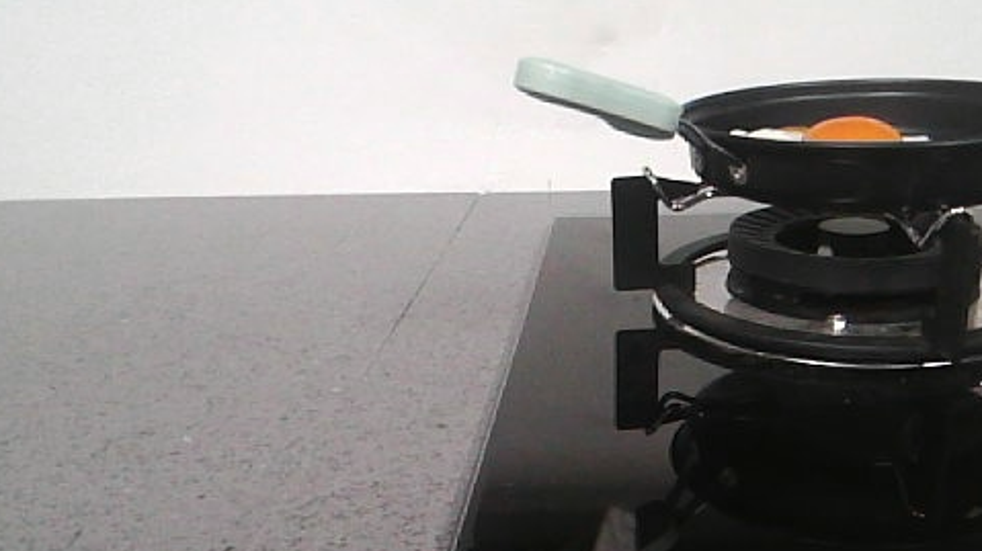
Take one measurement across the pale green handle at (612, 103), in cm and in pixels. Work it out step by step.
Real size ≈ 6.2 cm
Edges: (515, 72), (677, 124)
Apparent size = √((677 - 515)² + (124 - 72)²) = 170 px
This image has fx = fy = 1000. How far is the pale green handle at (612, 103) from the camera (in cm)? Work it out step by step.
Depth = focal length × real size / apparent size = 1000 × 6.2 / 170 = 36.5 cm
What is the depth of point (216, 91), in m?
0.690
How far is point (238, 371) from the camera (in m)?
0.419
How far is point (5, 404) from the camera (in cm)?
39.4
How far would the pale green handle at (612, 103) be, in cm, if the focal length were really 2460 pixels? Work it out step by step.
Depth = focal length × real size / apparent size = 2460 × 6.2 / 170 = 89.7 cm
